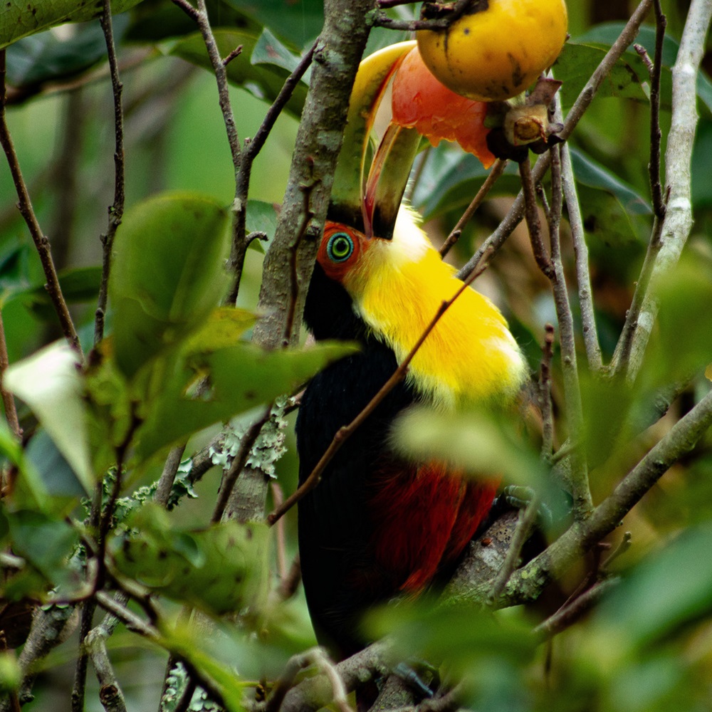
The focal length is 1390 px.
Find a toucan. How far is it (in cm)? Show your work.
Pixel: (450, 372)
Edge pixels: (364, 645), (394, 47)
Size in the image = √((394 − 364)² + (645 − 47)²) = 599 px
Physical size ≈ 34.1 cm
Depth = focal length × physical size ÷ size in the image = 1390 × 34.1 ÷ 599 = 79.1 cm
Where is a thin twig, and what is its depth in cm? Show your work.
Pixel: (569, 350)
Edge pixels: (552, 148), (583, 518)
Size in the image = √((583 − 552)² + (518 − 148)²) = 371 px
Physical size ≈ 15.9 cm
Depth = focal length × physical size ÷ size in the image = 1390 × 15.9 ÷ 371 = 59.6 cm
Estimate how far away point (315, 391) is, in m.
0.803
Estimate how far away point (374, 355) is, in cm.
78.7
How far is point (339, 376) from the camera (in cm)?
79.3
